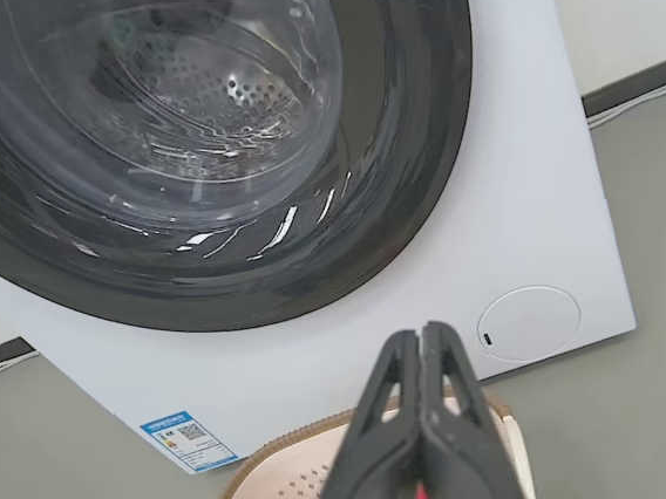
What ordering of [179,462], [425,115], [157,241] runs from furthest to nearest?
1. [179,462]
2. [157,241]
3. [425,115]

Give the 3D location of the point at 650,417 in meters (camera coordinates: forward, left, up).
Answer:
(0.524, -0.308, -0.165)

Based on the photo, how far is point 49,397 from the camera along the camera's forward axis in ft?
3.91

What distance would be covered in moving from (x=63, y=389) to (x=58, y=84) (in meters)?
0.85

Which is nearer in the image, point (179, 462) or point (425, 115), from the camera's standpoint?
point (425, 115)

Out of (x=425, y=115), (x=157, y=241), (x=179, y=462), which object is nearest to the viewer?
(x=425, y=115)

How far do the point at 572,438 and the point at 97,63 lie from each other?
55.0 cm

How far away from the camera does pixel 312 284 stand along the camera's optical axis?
53.6 cm

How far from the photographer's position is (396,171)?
466mm

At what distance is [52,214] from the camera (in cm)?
53.0

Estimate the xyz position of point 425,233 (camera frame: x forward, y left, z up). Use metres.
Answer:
(0.518, -0.084, 0.014)

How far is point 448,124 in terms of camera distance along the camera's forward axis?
0.43 m

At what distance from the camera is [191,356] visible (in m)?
0.63

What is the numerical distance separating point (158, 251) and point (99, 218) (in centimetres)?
5.8

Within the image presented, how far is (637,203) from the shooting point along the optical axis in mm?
746

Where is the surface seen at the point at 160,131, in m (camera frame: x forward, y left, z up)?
(0.517, 0.147, 0.101)

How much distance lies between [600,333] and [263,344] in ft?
1.18

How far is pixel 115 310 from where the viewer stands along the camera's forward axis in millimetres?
567

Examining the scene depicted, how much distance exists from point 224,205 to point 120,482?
565 mm

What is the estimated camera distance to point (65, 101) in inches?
19.77

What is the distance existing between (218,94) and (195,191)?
9.1cm

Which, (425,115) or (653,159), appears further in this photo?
(653,159)

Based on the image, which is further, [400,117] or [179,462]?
[179,462]
